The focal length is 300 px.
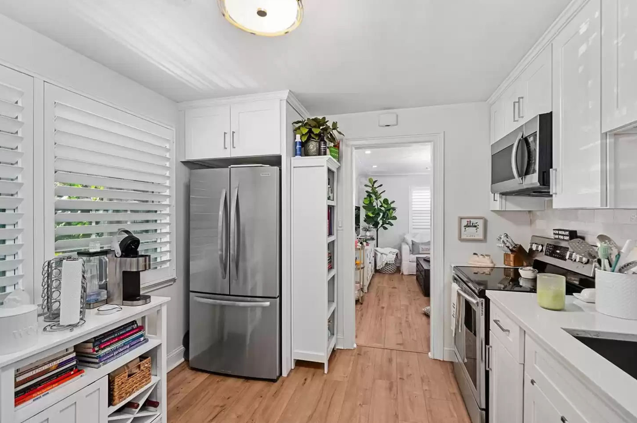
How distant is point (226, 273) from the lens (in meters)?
2.62

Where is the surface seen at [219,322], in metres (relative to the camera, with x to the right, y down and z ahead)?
(-0.87, 0.98, 2.63)

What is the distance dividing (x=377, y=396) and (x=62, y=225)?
2507 mm

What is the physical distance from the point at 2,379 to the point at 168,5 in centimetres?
176

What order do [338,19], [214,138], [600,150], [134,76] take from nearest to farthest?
[600,150], [338,19], [134,76], [214,138]

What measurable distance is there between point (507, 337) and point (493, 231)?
1.53 meters

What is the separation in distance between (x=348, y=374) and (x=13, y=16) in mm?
3284

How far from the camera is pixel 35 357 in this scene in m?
1.25

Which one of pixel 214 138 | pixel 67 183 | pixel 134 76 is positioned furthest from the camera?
pixel 214 138

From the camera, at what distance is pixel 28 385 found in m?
1.28

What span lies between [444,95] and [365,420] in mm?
2676

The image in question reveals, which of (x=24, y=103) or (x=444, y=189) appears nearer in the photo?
(x=24, y=103)

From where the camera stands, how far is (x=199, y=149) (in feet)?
9.33

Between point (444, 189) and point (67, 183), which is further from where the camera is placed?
point (444, 189)

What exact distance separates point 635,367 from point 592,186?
74 cm

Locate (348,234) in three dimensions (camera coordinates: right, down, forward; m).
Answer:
(0.31, 0.24, 3.22)

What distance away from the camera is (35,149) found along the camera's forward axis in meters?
1.73

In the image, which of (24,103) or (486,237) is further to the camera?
(486,237)

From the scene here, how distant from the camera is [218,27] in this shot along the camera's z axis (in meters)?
1.69

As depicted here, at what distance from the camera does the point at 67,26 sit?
1.70m

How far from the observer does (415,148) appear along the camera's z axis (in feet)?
16.6

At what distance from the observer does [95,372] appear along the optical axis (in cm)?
150

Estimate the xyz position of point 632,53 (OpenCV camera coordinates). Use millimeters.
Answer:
(1179, -591, 1163)
